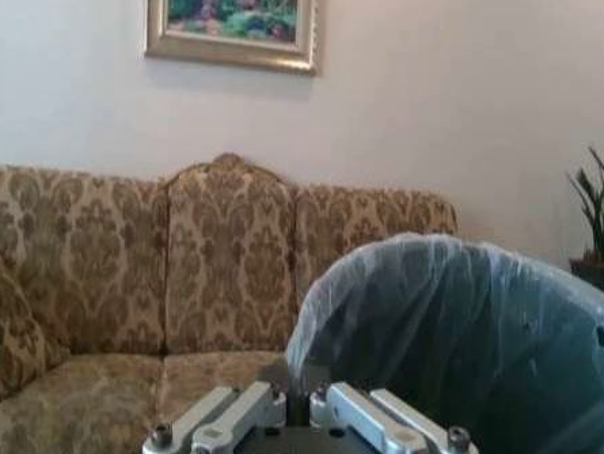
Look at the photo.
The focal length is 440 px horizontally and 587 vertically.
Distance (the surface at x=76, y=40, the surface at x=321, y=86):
1.14 m
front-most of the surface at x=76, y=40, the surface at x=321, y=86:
the surface at x=76, y=40
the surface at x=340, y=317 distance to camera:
0.28 m
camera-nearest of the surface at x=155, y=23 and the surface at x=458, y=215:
the surface at x=155, y=23
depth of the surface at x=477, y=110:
2.45 m
